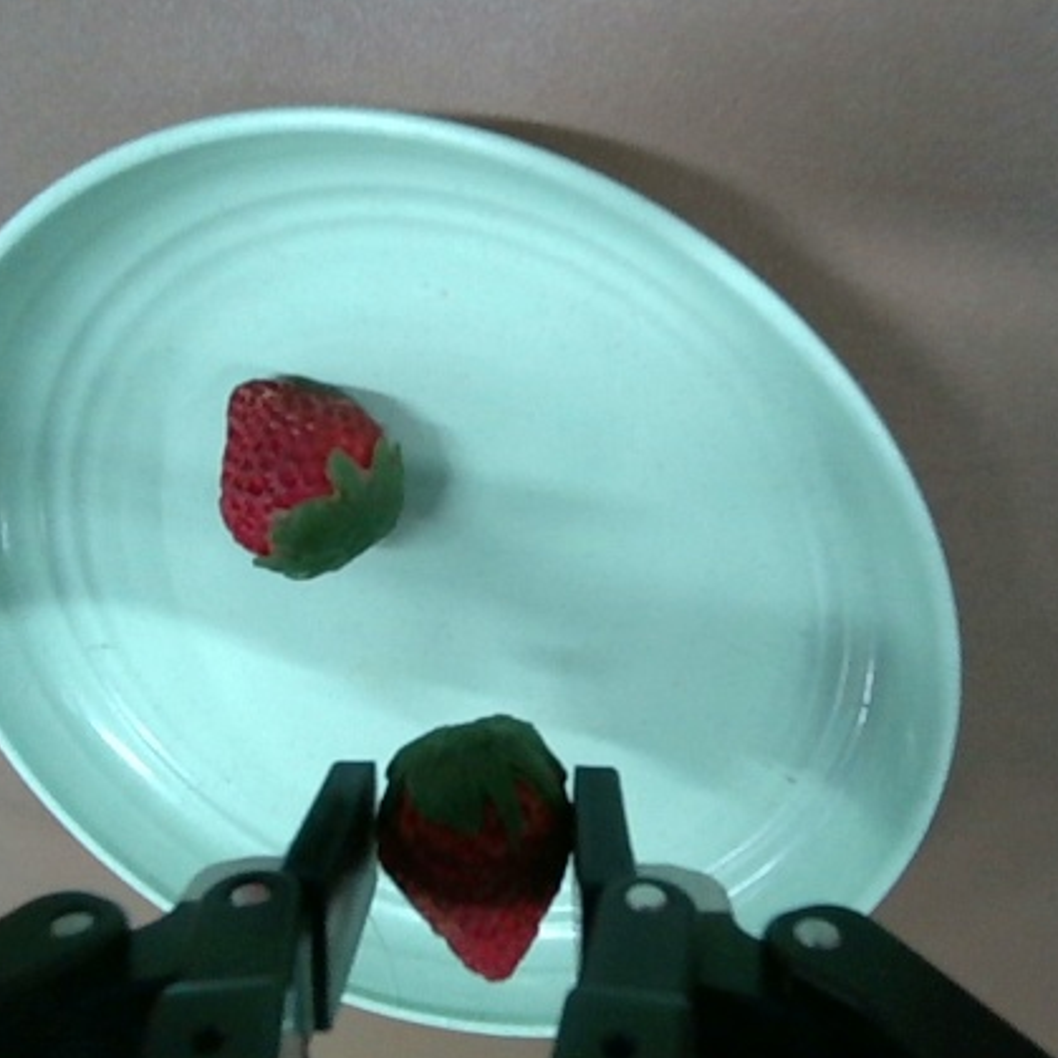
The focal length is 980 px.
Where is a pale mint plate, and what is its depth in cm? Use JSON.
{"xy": [662, 551], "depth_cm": 18.1}
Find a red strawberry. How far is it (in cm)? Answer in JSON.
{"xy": [309, 465], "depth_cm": 16.2}
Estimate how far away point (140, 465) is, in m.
0.200
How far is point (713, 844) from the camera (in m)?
0.204
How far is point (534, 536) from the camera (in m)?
0.187
